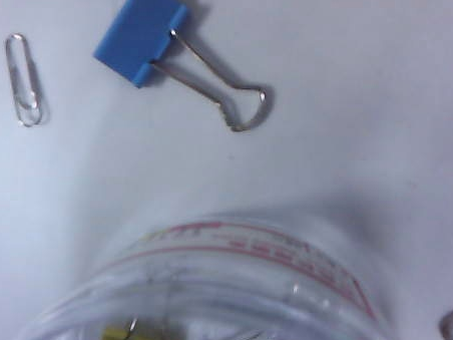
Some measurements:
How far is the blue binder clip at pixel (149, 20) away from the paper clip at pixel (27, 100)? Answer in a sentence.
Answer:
They're about 4.7cm apart.
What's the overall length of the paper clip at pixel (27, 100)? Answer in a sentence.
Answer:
It's 2.8cm long.
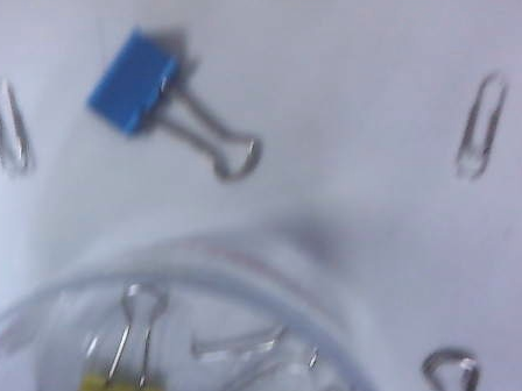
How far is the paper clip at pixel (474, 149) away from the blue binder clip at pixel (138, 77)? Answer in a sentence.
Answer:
They're about 9.5cm apart.
